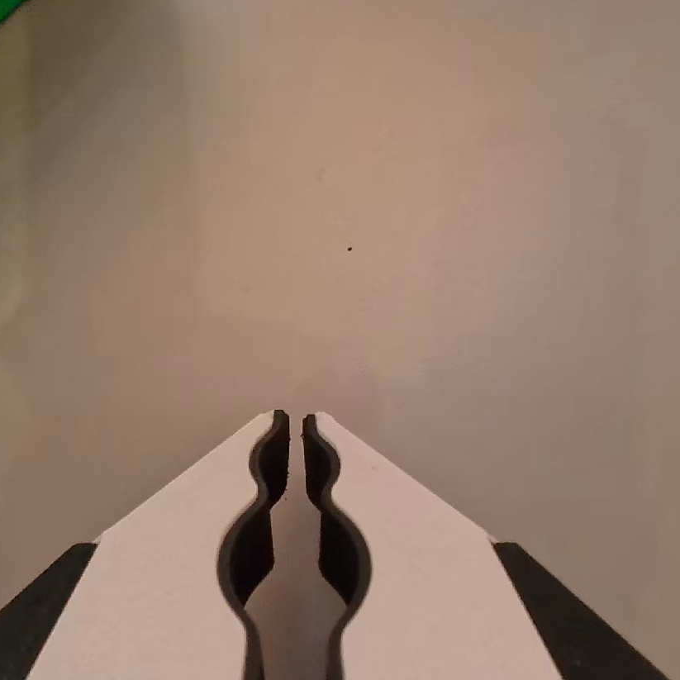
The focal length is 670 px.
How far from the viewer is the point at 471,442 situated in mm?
161

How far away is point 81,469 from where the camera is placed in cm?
17.2

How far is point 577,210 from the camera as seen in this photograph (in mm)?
183

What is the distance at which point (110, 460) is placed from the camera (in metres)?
0.172

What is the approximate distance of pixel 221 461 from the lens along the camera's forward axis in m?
0.110

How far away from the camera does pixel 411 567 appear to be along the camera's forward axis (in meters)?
0.087

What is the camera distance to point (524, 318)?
6.80 inches

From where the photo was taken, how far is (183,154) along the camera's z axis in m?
0.210

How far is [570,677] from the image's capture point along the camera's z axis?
2.77 inches
